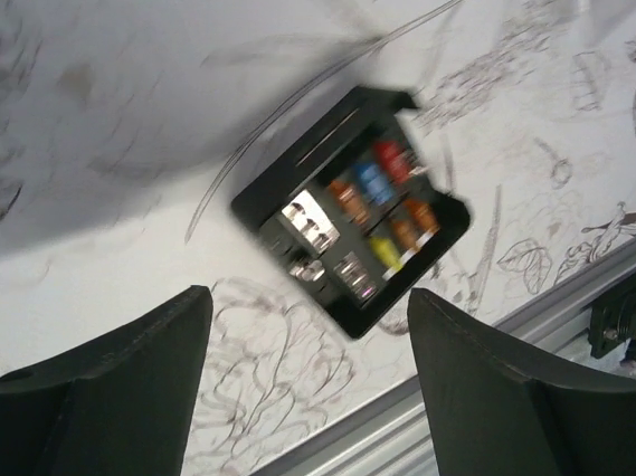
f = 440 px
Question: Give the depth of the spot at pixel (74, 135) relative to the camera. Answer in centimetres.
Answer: 15.4 centimetres or so.

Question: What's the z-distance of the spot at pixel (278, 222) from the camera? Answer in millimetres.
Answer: 176 millimetres from the camera.

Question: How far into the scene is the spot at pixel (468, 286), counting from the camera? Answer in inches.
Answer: It's roughly 11.6 inches from the lens.

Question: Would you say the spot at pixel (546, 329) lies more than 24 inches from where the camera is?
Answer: no

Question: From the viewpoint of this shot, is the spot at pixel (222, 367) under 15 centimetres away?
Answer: no

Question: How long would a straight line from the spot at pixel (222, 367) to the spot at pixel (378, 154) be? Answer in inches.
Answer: Looks like 5.1 inches.

